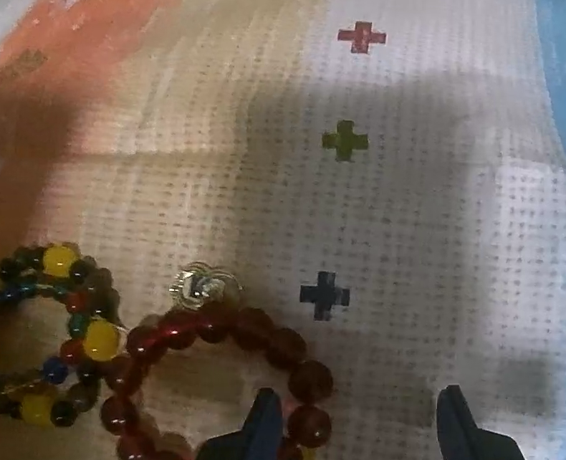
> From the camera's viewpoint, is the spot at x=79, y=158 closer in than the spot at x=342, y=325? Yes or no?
no
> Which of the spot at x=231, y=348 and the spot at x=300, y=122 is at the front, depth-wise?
spot at x=231, y=348
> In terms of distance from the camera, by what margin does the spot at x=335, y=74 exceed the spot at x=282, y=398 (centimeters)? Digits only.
4.4
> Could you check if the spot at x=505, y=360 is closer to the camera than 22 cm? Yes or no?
yes
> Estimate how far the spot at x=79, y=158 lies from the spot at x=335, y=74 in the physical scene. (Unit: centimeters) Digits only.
11.4
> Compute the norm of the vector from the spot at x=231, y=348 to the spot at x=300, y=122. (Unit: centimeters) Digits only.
8.6
